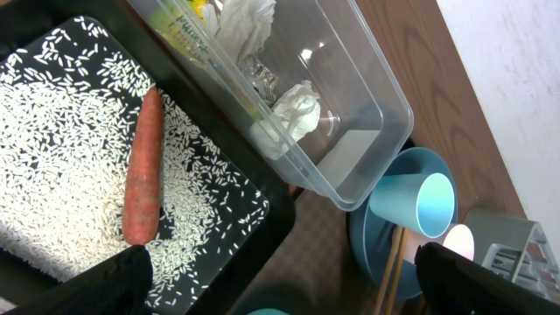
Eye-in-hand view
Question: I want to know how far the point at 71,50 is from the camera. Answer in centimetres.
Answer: 22.0

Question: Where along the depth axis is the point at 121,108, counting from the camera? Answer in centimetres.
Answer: 23.9

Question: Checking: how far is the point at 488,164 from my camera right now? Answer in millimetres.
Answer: 583

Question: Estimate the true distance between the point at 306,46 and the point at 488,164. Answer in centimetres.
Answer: 50.5

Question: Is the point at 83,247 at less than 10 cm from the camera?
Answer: No.

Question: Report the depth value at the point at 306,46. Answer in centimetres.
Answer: 30.9

